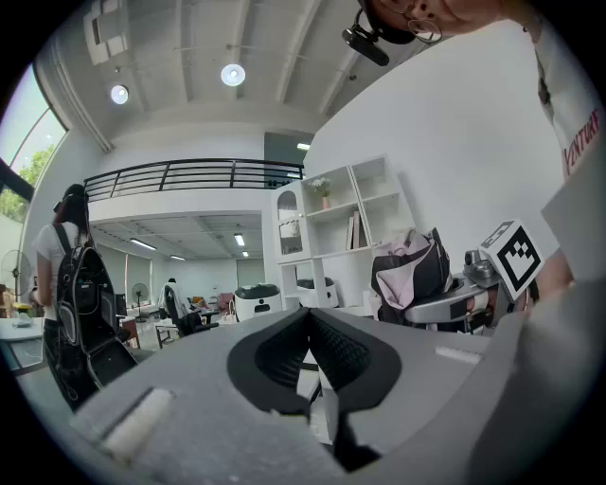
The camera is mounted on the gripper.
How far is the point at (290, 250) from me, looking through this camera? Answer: 42.9 inches
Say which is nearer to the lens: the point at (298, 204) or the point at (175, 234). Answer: the point at (298, 204)
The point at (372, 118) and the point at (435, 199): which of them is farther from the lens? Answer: the point at (372, 118)
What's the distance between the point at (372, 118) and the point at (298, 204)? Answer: 48.5 inches
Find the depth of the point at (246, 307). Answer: 54.7 inches
